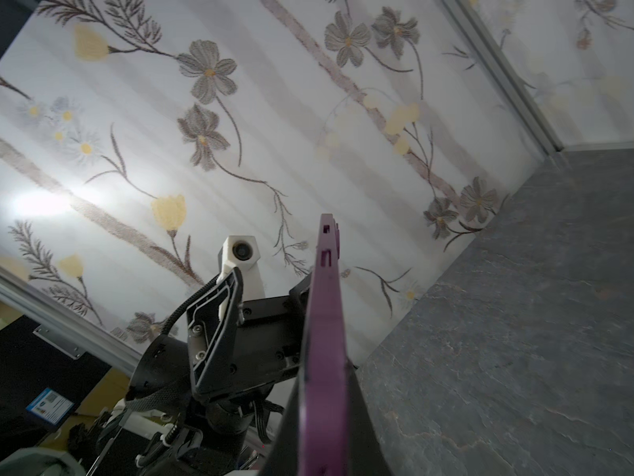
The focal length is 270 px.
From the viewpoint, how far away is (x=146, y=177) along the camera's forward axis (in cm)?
57.6

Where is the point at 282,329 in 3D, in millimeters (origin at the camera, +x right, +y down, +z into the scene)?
(-31, 79, 255)

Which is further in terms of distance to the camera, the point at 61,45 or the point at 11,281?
the point at 11,281

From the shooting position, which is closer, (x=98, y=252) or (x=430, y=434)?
(x=430, y=434)

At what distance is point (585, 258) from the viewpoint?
0.424 m

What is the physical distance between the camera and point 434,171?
644 mm

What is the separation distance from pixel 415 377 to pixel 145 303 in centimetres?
61.4

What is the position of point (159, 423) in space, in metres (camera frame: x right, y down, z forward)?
(-0.186, 0.205, 0.332)

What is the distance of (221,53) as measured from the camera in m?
0.537

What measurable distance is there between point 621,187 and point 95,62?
98.1cm

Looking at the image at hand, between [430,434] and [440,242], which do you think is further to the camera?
[440,242]

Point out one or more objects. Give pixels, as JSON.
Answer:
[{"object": "case", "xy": [323, 350]}]

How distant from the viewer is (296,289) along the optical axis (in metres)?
0.277

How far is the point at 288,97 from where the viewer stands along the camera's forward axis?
1.867 ft

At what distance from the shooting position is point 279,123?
580mm

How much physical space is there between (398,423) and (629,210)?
1.692 feet

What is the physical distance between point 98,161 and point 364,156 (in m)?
0.560

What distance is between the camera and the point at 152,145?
56.3 cm
